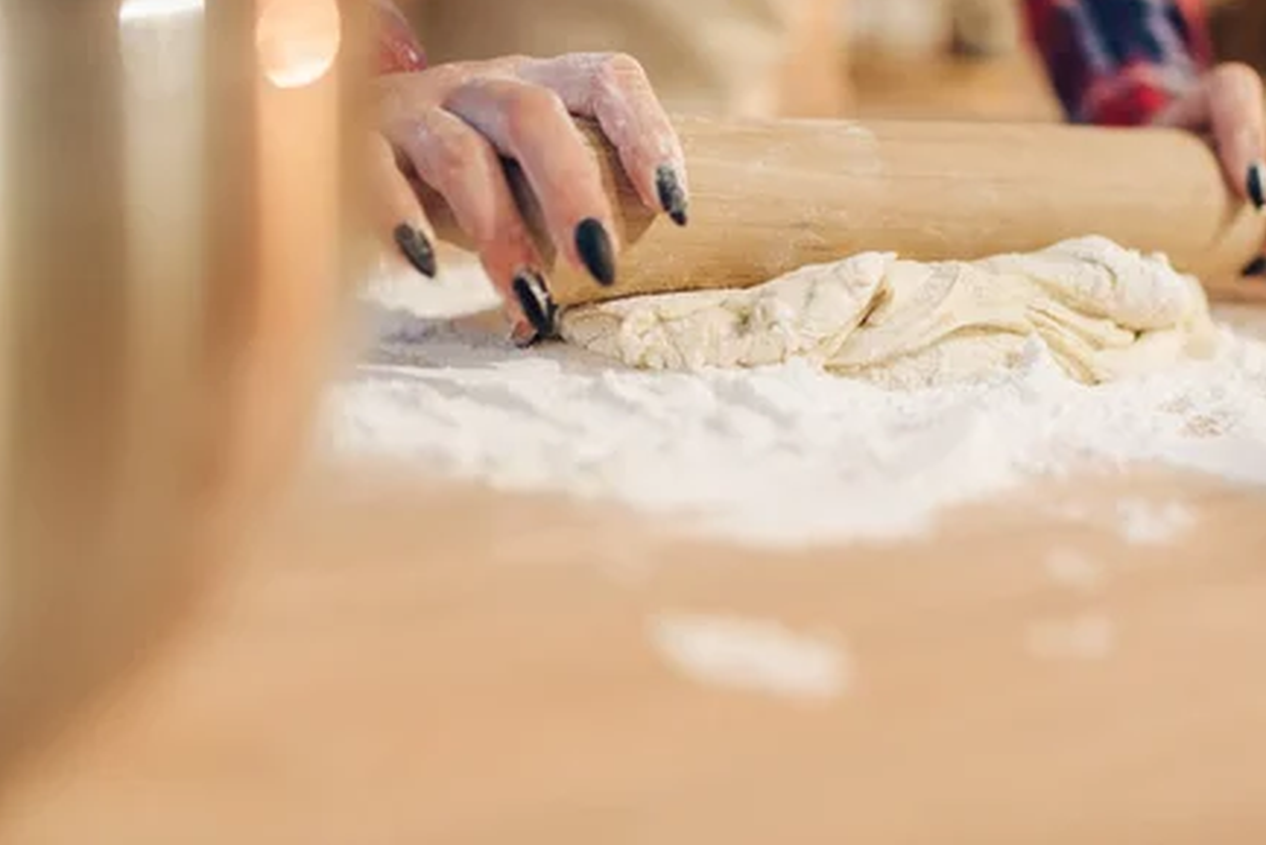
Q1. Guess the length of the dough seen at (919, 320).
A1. About 20.4 cm

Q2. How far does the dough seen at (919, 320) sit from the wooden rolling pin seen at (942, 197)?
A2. About 6.8 cm

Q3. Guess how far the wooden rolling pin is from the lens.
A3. About 78.9 cm

